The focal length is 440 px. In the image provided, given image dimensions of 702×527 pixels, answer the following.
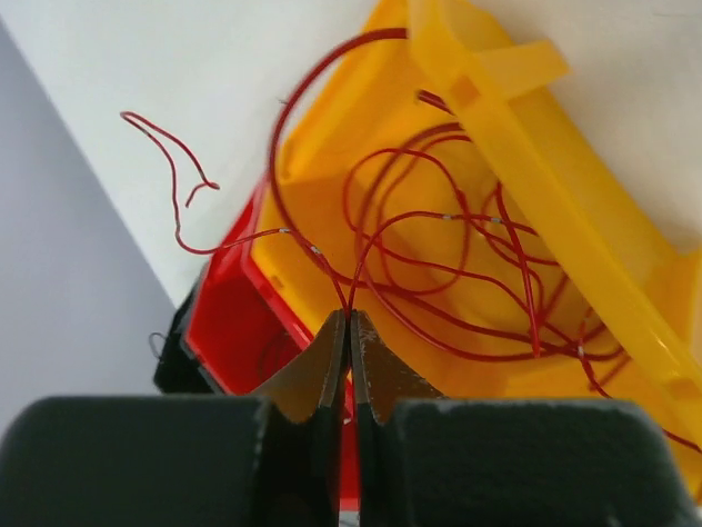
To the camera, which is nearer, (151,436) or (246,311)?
(151,436)

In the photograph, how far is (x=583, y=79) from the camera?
15.0cm

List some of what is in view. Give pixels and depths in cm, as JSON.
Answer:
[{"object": "yellow bin", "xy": [618, 274], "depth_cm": 9.8}, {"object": "red bin", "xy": [223, 340], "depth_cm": 27.9}, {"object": "black bin", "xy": [164, 354], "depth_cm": 35.7}]

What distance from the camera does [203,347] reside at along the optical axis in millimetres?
271

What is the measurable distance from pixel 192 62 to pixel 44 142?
0.325 m

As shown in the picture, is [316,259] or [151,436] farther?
[316,259]

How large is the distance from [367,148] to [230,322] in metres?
0.149

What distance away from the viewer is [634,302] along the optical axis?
0.321 ft

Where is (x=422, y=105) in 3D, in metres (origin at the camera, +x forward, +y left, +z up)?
(0.186, -0.031, 0.068)

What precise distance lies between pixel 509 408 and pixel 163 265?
0.454 meters

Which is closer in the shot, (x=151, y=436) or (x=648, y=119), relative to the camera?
(x=151, y=436)

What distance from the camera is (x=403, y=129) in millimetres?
197

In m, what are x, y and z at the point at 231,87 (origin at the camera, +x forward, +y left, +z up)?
(0.262, 0.072, 0.105)

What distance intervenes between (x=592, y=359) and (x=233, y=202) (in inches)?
9.56

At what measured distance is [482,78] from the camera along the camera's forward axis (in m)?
0.100

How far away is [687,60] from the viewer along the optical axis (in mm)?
131

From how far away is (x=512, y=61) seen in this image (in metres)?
0.120

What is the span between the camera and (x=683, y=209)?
14.8 cm
